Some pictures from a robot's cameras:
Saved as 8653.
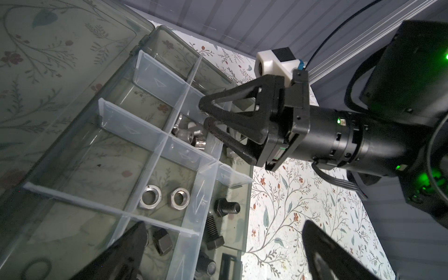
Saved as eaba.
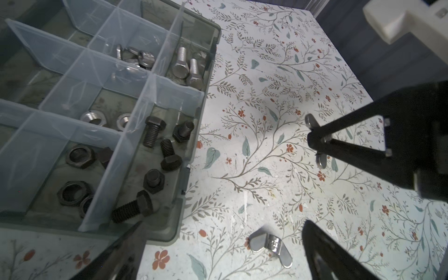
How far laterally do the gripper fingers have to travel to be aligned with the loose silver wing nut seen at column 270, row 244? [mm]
58 right

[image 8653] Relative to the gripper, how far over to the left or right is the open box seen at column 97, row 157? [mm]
133 left

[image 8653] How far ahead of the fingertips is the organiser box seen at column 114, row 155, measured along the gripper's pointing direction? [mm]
90

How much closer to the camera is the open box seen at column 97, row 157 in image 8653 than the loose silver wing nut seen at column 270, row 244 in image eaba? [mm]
27

